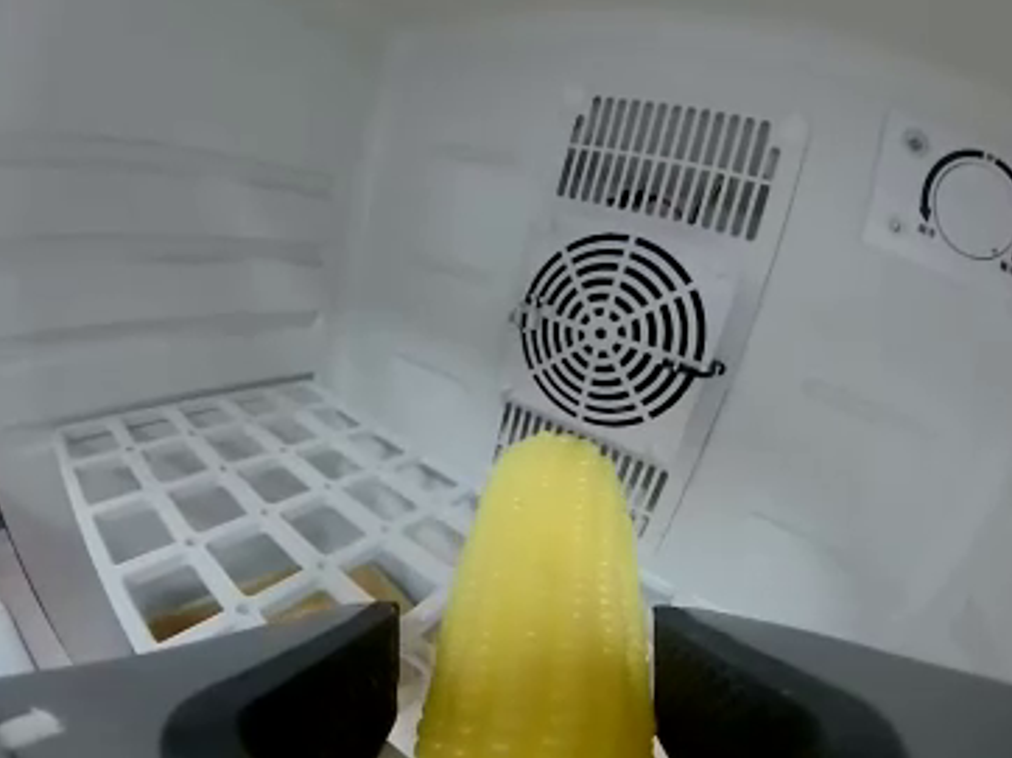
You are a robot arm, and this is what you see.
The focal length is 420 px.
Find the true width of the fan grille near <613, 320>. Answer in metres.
0.080
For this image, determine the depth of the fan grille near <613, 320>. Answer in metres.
0.168
